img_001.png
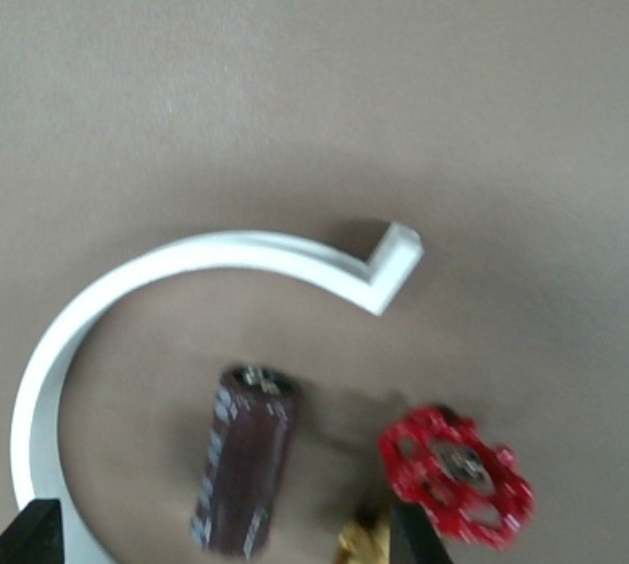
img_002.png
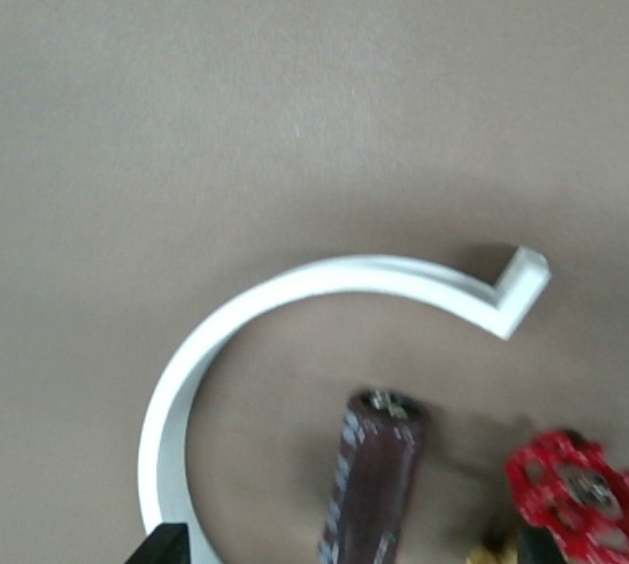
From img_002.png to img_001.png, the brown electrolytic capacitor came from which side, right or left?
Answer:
right
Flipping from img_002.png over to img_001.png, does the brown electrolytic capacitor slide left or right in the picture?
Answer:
left
